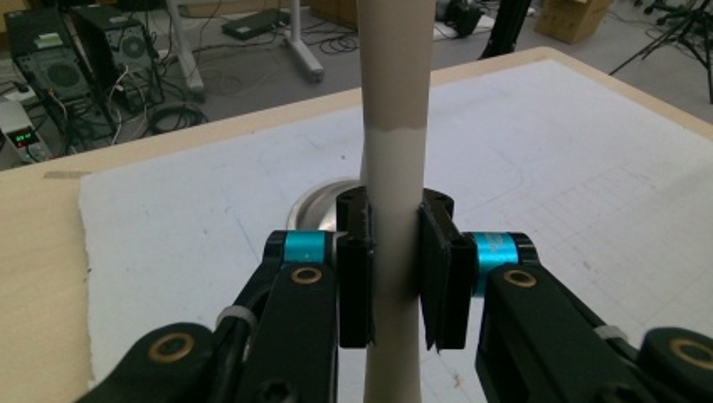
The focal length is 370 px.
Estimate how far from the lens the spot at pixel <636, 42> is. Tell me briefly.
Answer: Along the camera's viewing axis, the spot at pixel <636, 42> is 269.9 cm out.
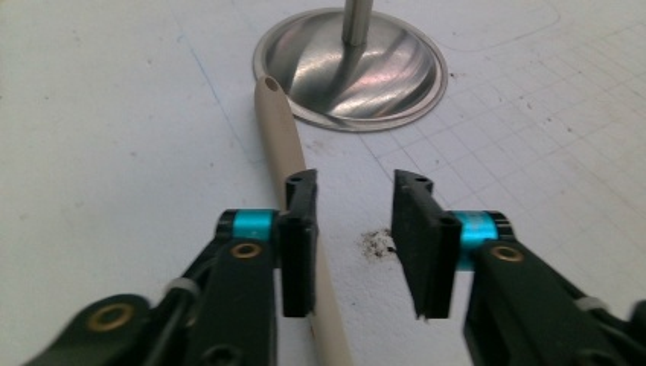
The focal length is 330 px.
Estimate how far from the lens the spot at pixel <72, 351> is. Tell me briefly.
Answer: Along the camera's viewing axis, the spot at pixel <72, 351> is 4.9 cm out.
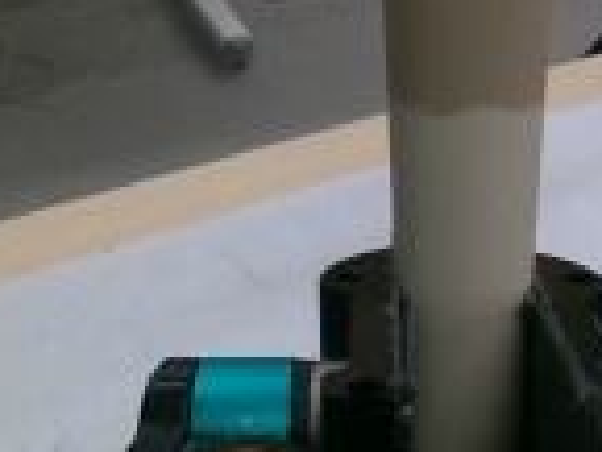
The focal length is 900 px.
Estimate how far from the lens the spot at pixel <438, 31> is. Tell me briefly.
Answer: Along the camera's viewing axis, the spot at pixel <438, 31> is 8.0 cm out.
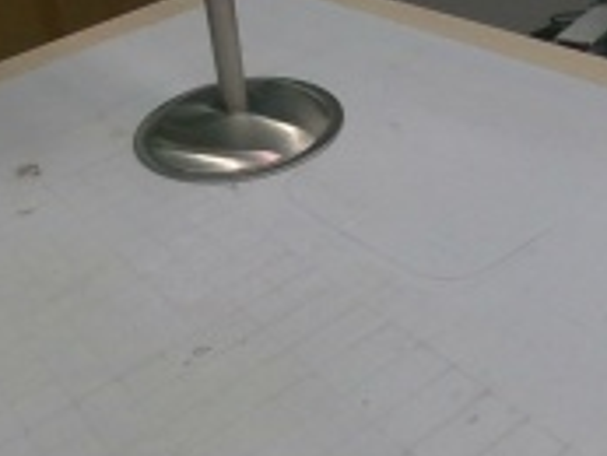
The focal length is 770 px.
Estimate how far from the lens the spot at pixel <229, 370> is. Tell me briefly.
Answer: Along the camera's viewing axis, the spot at pixel <229, 370> is 35.1 cm out.
